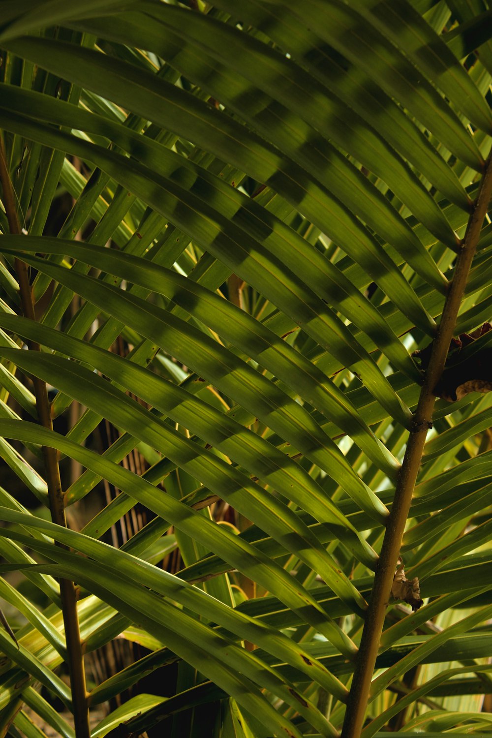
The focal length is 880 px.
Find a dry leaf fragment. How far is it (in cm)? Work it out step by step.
Location: (406, 588)
Edge pixels: (398, 559), (416, 609)
Span in pixels = √((416 − 398)² + (609 − 559)²) = 53 px
Real span ≈ 5.0 cm
Depth = focal length × real span ÷ span in pixels = 880 × 5.0 ÷ 53 = 83.0 cm
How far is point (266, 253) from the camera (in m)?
0.727
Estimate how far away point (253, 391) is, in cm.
77.2
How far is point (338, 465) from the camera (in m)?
0.795
